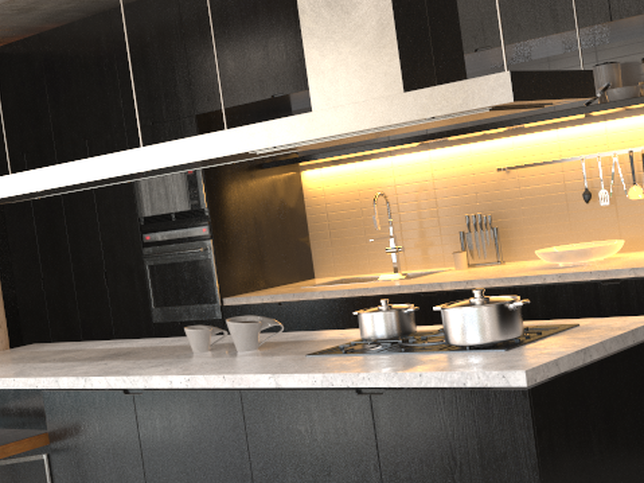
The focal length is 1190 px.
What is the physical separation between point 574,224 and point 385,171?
141cm

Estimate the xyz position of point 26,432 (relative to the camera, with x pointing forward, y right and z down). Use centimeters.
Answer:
(495, -125, 81)

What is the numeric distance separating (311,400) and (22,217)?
574cm

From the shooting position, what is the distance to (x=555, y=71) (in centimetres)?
374

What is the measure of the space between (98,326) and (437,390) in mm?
5476

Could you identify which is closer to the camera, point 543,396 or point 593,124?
point 543,396

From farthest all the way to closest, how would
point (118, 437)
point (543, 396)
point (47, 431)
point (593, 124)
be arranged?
point (593, 124) → point (47, 431) → point (118, 437) → point (543, 396)

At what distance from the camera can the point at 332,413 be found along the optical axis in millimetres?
3787

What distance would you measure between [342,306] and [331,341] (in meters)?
2.58

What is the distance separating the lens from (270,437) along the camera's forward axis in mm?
3963

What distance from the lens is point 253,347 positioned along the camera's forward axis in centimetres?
466

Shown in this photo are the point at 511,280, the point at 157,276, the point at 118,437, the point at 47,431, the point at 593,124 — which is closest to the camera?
the point at 118,437

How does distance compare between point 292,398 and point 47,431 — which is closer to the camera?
point 292,398

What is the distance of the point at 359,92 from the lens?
12.9 feet

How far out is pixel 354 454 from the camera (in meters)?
3.75

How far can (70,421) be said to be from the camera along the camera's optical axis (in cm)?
461

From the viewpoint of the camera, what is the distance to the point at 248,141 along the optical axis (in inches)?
164

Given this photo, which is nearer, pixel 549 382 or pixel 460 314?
pixel 549 382

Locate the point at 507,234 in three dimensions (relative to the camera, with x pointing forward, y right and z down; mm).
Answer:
(7635, 1165, -42)

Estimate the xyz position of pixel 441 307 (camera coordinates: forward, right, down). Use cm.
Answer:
(394, 39, 22)

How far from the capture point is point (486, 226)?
758 centimetres

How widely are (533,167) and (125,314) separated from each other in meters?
3.03

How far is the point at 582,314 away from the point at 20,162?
4.66 metres
